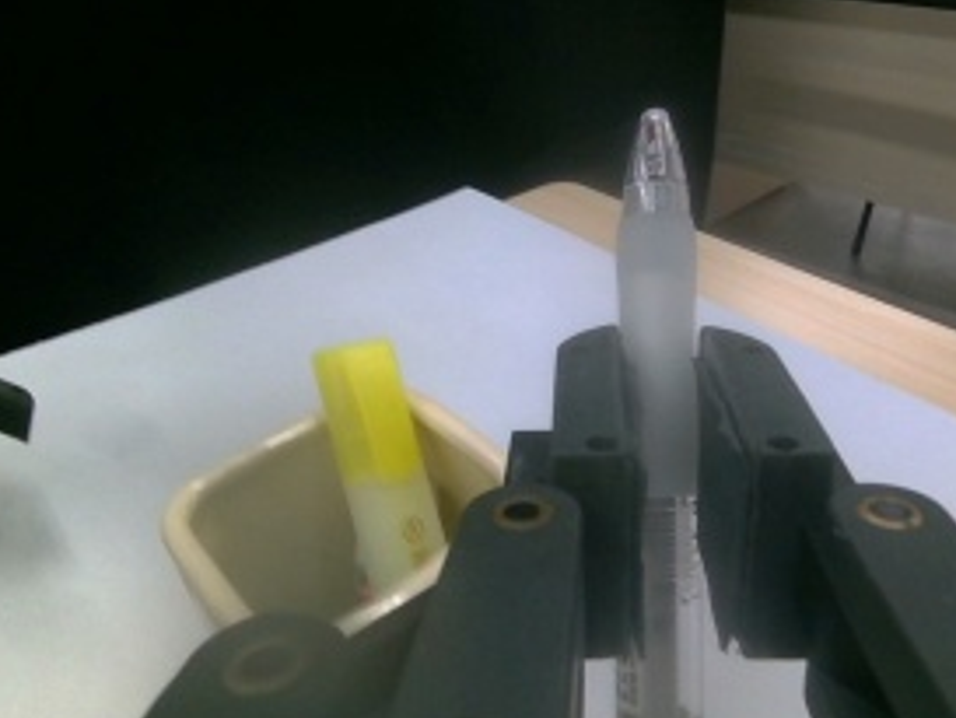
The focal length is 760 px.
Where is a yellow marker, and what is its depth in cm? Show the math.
Location: (358, 373)
Endpoints: (341, 472), (416, 454)
Span in the image = √((416 - 341)² + (472 - 454)²) = 77 px
True span ≈ 2.1 cm
Distance = focal length × true span / span in the image = 760 × 2.1 / 77 = 20.7 cm
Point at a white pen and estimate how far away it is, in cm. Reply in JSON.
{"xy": [660, 688], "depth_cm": 8.4}
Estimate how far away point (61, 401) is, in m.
0.43
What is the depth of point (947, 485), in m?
0.33
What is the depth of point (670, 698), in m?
0.08
